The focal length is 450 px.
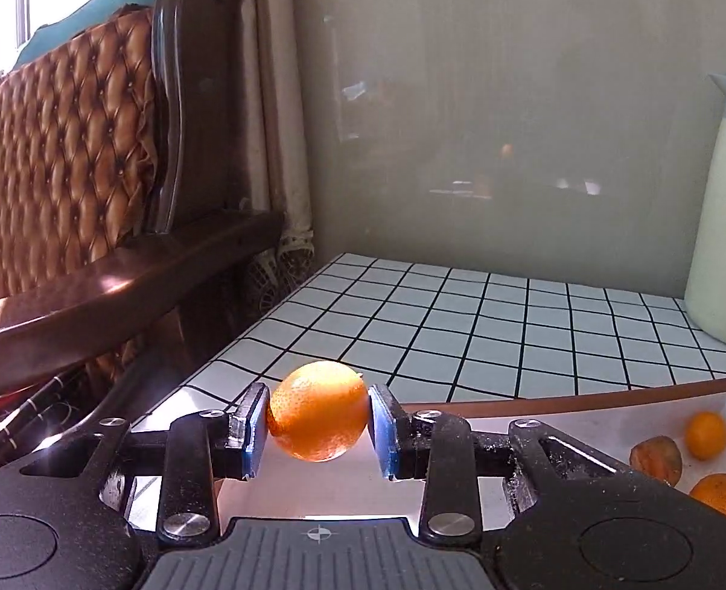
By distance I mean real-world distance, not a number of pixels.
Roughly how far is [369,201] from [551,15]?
0.343 m

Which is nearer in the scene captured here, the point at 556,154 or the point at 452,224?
the point at 556,154

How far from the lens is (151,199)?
1.504 ft

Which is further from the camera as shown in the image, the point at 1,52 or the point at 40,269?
the point at 1,52

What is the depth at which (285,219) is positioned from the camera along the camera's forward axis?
0.594 metres

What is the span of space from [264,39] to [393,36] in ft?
0.539

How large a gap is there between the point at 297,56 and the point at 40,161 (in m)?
0.398

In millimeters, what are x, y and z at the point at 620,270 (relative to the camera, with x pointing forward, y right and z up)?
(498, 322, 28)

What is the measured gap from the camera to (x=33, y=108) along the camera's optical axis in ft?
1.669

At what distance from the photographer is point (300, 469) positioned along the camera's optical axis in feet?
0.802

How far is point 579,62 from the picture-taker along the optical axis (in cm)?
42.8

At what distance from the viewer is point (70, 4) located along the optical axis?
77.7 cm

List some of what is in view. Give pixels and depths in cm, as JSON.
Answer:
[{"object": "white tray", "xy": [592, 421], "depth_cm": 24.0}, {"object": "brown fruit", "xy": [656, 461], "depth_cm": 20.6}]

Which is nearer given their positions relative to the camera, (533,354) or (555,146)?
(533,354)

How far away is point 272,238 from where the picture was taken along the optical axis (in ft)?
1.809

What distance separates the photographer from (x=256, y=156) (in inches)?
21.97

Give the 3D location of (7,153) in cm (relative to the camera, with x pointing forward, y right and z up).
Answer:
(55.5, -58.9, 23.8)

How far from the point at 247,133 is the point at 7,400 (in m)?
0.468
